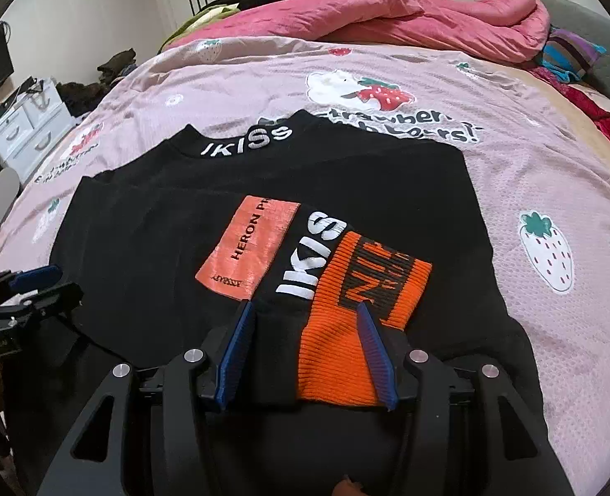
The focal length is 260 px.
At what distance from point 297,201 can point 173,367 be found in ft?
0.416

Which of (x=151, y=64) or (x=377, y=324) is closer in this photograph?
(x=377, y=324)

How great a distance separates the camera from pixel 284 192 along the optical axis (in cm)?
17.3

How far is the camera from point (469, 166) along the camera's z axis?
0.181m

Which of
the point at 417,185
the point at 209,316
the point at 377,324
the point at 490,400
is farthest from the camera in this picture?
the point at 417,185

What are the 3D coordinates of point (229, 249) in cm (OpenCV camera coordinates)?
(-4.5, 0.1, 14.7)

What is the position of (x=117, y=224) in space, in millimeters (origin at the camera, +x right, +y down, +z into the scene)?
(-161, -20, 175)

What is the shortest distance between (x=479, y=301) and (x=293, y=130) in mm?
205

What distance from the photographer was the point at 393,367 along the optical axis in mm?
70

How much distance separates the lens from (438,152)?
0.584ft

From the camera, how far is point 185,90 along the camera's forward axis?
13.97 inches

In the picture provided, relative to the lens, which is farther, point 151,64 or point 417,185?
point 151,64

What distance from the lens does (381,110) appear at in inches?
9.82

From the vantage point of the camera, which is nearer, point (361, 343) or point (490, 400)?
point (490, 400)

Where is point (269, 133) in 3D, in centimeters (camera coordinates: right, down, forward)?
(-3.3, -10.9, 22.3)

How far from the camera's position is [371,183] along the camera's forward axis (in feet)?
0.545

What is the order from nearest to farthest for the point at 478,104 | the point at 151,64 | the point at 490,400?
the point at 490,400, the point at 478,104, the point at 151,64

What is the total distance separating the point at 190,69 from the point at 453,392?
0.622m

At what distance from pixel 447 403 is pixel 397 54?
1.942 ft

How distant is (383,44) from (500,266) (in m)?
0.733

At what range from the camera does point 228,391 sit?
6.7 centimetres

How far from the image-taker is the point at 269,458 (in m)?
0.086

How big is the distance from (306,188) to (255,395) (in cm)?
13.2
